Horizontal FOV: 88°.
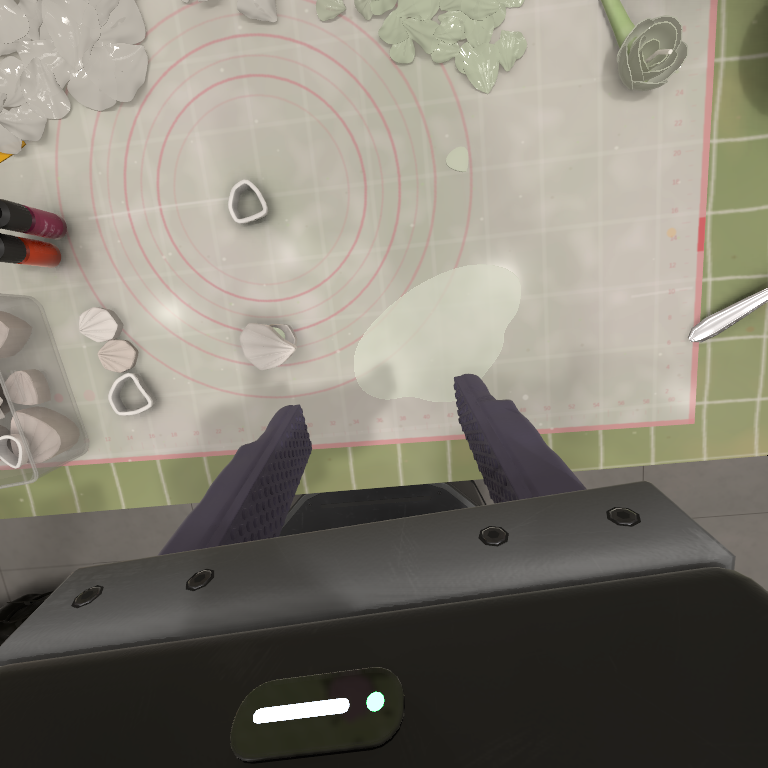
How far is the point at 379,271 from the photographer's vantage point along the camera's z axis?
1.029 feet

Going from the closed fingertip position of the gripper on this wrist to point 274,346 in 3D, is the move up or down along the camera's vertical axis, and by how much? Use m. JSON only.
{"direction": "up", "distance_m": 0.042}

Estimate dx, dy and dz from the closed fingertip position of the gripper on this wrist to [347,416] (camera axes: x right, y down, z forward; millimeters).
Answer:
(-30, 14, 152)

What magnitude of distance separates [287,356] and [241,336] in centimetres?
3.8

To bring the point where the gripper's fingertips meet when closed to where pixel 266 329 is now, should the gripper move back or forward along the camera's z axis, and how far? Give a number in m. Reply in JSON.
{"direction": "forward", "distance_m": 0.114}

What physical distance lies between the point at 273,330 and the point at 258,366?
30 millimetres

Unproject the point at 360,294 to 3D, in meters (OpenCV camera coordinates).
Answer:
(-0.019, -0.072, 0.318)

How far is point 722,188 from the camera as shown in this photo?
11.58 inches

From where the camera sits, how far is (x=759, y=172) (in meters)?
0.291

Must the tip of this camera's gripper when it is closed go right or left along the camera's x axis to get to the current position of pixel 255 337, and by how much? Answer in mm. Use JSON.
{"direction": "left", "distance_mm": 96}

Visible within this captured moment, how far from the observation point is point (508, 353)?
0.322 m

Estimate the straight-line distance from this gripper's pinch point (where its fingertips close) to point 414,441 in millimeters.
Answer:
160

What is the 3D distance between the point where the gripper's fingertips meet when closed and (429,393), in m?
0.150

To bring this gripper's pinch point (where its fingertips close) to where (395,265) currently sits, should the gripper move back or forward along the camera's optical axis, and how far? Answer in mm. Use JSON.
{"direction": "forward", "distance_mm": 127}

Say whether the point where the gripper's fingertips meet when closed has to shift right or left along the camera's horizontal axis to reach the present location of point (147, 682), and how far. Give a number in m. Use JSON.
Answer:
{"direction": "left", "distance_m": 0.029}

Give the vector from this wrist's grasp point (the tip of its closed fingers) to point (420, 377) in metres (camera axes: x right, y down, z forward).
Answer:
(0.032, -0.019, 0.143)

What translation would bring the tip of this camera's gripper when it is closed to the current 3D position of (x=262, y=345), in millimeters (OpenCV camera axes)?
(-90, -43, 115)

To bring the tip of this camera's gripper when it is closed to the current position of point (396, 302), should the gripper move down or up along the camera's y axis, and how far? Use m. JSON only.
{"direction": "up", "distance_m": 0.079}

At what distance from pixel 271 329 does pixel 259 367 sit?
0.031 meters

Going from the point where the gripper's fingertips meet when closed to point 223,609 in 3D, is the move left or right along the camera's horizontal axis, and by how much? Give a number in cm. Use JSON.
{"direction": "left", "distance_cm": 2.3}
